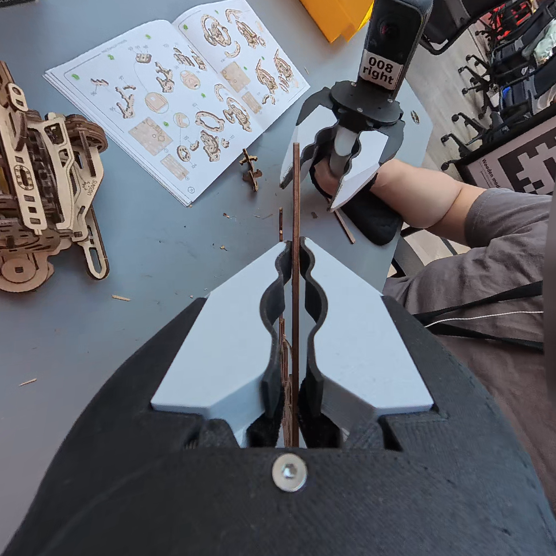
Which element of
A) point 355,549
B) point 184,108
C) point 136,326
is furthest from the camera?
point 184,108

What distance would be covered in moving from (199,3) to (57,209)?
33.0 centimetres

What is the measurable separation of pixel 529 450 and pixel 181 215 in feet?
1.287

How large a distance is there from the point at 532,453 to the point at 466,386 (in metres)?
0.305

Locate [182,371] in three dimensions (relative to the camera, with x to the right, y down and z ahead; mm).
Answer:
(-23, 23, 75)

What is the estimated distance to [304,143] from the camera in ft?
0.794

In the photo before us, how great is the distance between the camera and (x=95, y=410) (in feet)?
0.223

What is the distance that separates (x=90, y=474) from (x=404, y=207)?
1.596 feet

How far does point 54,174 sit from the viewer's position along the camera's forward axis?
0.601ft

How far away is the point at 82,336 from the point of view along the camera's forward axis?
22.2cm

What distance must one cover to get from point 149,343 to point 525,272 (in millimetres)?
417

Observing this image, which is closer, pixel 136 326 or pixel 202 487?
pixel 202 487

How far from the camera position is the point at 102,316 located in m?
0.231

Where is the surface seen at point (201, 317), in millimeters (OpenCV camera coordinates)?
(-23, 12, 90)

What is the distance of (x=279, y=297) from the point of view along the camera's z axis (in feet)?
0.341

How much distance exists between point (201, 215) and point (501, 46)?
495.3 cm

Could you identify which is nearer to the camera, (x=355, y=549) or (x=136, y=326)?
(x=355, y=549)

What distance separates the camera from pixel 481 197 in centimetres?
44.0

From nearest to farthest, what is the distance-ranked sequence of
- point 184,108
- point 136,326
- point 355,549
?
1. point 355,549
2. point 136,326
3. point 184,108

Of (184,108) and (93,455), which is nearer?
(93,455)

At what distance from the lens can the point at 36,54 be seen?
9.41 inches

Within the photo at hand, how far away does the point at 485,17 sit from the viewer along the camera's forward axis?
15.002 feet

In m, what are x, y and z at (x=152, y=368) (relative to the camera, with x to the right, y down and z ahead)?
(-0.031, 0.022, 0.076)
